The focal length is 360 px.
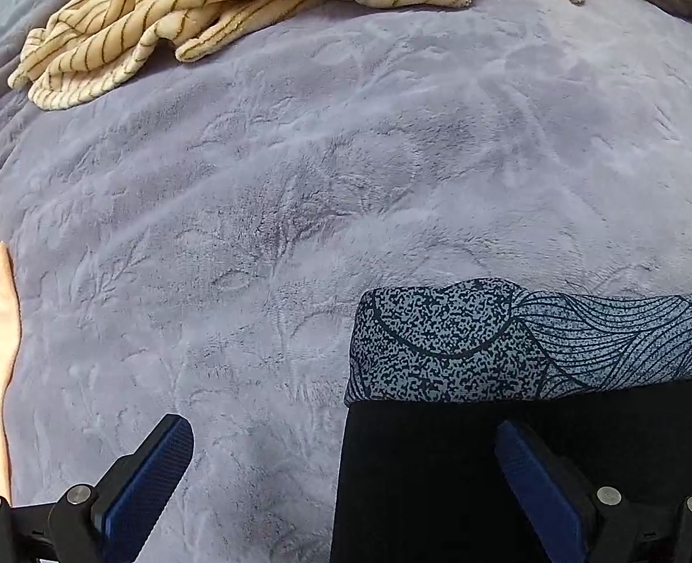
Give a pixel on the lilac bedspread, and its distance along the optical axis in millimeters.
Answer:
[338, 177], 176 millimeters

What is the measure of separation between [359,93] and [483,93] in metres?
0.071

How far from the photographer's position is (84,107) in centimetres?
25.7

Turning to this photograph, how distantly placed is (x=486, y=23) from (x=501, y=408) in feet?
0.821

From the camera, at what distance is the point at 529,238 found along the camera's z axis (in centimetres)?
14.9

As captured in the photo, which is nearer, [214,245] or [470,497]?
[470,497]

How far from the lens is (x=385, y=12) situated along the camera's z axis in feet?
0.709

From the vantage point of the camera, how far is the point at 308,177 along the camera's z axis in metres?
0.180

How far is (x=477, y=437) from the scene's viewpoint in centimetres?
12.4

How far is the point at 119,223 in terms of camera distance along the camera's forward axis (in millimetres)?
201

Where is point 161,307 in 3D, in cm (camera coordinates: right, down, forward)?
(-10.2, 1.3, 18.3)

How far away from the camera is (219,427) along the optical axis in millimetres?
161

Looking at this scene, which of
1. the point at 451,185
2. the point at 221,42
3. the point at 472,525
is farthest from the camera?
the point at 221,42

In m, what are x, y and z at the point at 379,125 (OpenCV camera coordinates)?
(0.018, -0.083, 0.180)

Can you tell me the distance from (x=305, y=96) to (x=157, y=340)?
164 millimetres

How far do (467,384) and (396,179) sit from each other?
9.9 cm

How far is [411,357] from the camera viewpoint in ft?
0.458

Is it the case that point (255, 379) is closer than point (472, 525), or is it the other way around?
point (472, 525)

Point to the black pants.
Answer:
(601,476)
